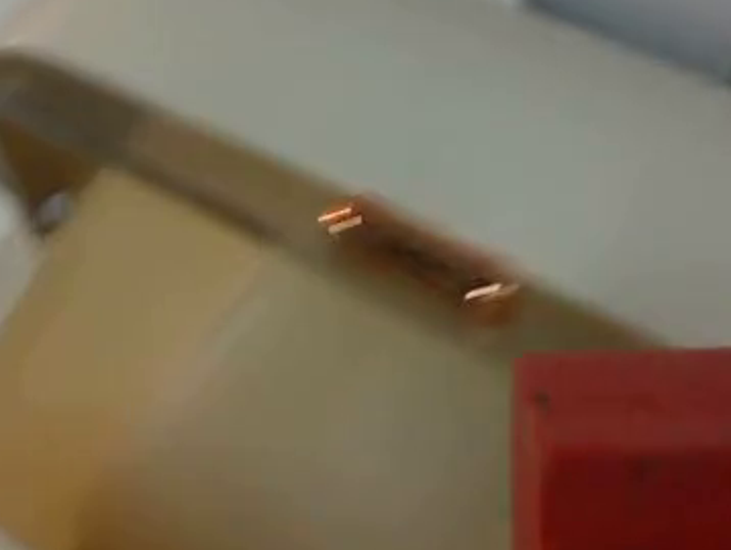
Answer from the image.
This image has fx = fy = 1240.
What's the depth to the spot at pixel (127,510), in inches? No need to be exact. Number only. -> 20
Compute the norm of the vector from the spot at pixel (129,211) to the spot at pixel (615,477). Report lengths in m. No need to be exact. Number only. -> 0.38
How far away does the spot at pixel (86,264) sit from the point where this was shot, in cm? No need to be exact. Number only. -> 45
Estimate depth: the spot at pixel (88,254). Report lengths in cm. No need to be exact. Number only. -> 45
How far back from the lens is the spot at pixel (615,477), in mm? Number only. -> 106
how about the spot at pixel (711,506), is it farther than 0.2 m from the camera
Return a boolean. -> false
